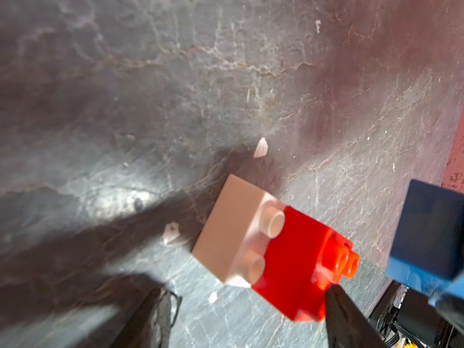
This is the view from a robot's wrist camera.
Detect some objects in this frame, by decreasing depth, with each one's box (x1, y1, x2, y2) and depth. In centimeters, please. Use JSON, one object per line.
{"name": "red toy block", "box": [252, 206, 359, 321], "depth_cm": 9.9}
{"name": "beige toy block", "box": [192, 174, 286, 287], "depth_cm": 9.7}

